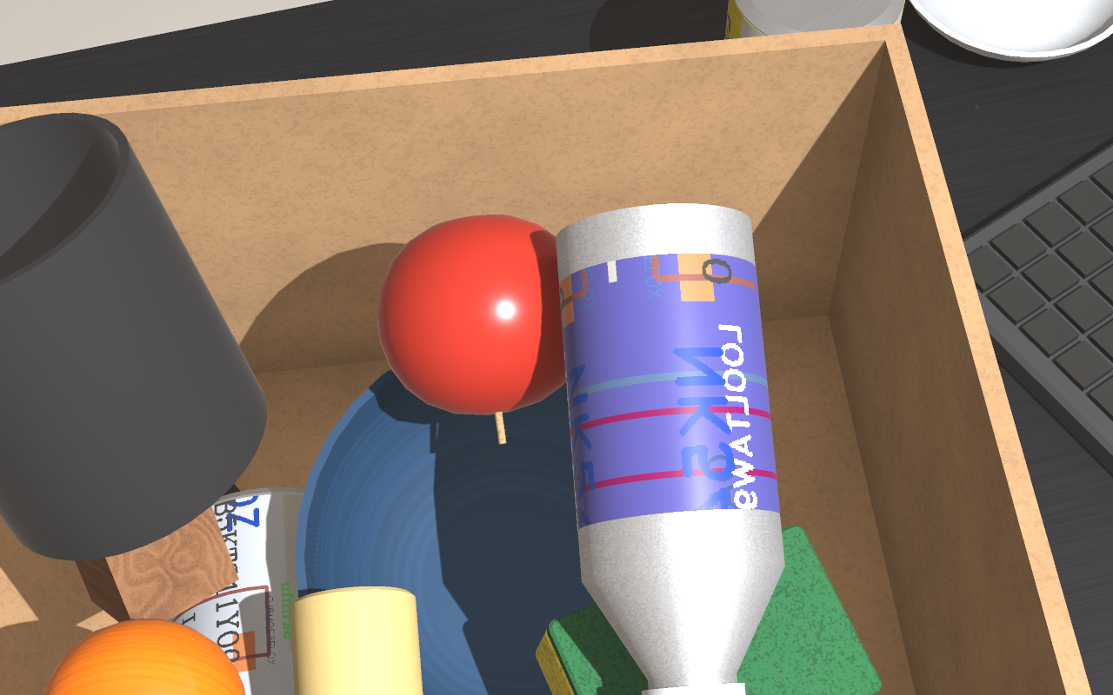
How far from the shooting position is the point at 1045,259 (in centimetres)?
75.6

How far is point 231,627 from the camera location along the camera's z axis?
609 millimetres

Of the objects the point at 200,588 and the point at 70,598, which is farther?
the point at 70,598

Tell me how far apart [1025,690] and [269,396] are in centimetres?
33.4

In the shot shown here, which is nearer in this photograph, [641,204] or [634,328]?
[634,328]

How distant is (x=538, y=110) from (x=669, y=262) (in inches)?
4.49

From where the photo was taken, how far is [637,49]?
617 mm

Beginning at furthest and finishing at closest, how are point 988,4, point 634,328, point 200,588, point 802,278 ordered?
point 988,4 > point 802,278 > point 200,588 > point 634,328

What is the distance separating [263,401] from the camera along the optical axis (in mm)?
594

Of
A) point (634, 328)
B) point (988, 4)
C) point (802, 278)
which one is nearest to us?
point (634, 328)

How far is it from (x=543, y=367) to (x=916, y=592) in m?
0.171

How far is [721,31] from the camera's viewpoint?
0.845 m

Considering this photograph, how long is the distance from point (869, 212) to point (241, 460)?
244mm

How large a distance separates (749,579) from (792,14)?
251 mm

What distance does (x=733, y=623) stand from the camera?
1.731 ft

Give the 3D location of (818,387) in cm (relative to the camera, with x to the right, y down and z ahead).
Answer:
(10.4, 1.6, 74.0)

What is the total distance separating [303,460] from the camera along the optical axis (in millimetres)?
725

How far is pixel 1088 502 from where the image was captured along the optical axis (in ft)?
2.347

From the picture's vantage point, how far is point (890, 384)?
2.166 feet

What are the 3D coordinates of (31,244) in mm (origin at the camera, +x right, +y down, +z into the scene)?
(-167, -33, 593)

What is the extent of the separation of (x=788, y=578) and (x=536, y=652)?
0.084 m

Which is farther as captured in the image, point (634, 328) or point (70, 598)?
point (70, 598)

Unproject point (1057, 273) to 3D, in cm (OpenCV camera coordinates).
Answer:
(20.3, -3.0, 75.2)
